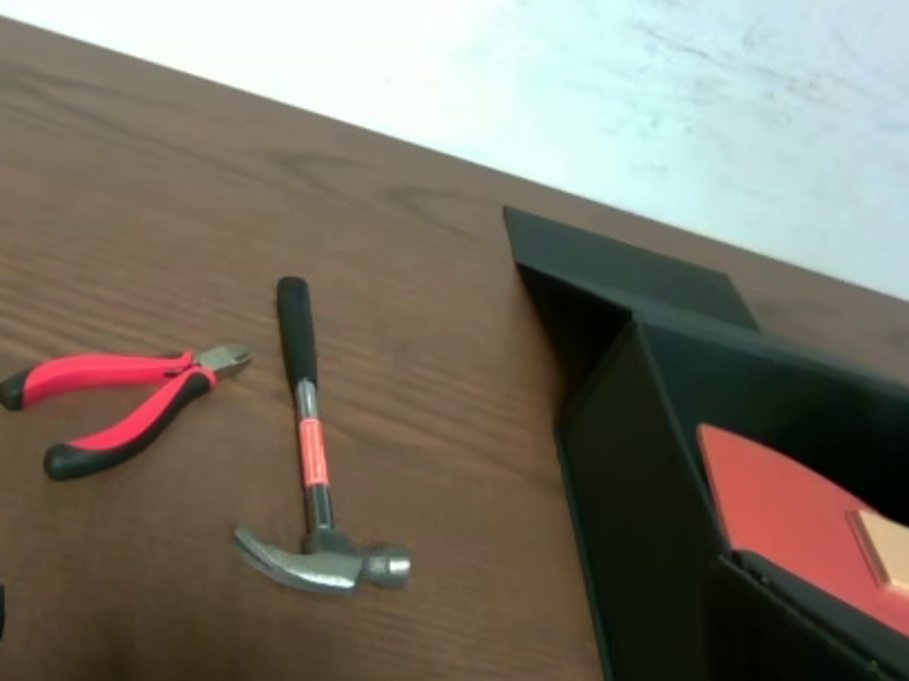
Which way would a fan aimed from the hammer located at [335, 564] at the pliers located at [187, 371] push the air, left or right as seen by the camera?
left
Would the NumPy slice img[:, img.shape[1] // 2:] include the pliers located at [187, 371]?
no
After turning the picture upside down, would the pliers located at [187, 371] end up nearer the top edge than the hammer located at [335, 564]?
no
